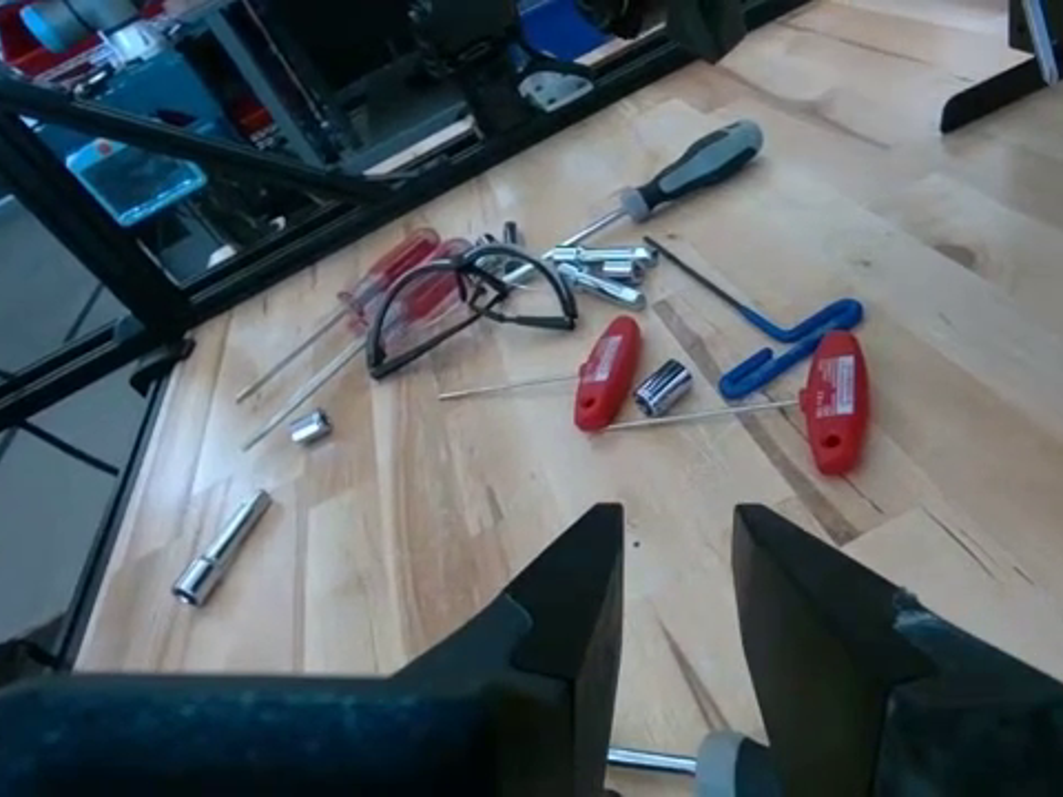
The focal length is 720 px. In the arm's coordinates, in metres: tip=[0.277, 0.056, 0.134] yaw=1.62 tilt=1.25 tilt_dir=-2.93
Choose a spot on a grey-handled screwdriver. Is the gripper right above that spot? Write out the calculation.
Grey-handled screwdriver: pixel (725, 151)
Spot straight below the gripper: below the picture
Offset right in the picture ≈ 0.014 m
Offset up in the picture ≈ 0.388 m
Picture right, in the arm's axes = (cos(yaw), sin(yaw)) = (cos(1.62), sin(1.62)) = (-0.049, 0.999)
Picture up, in the arm's axes = (-sin(yaw), cos(yaw)) = (-0.999, -0.049)
Move = offset right · picture right + offset up · picture up = 0.014 · (-0.049, 0.999) + 0.388 · (-0.999, -0.049) = (-0.388, -0.005) m
Target = tip + move = (0.277, 0.056) + (-0.388, -0.005) = (-0.111, 0.051) m
Distance to move = √((-0.388)² + (-0.005)²) = 0.388 m
Lined up (within 0.02 m)? 0.388 ≥ 0.02, so no
